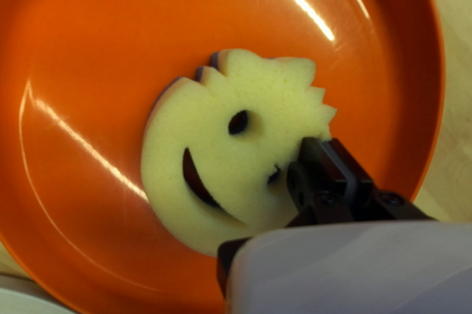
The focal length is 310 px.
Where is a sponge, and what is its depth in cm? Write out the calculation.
Pixel: (235, 168)
Edges: (186, 245), (270, 58)
Size in pixels = sqrt((270 - 186)^2 + (245 - 58)^2) = 205 px
Real size ≈ 10.3 cm
Distance = focal length * real size / size in pixels = 310 * 10.3 / 205 = 15.6 cm
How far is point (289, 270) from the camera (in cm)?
7.0
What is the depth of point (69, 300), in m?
0.179
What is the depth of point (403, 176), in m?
0.194
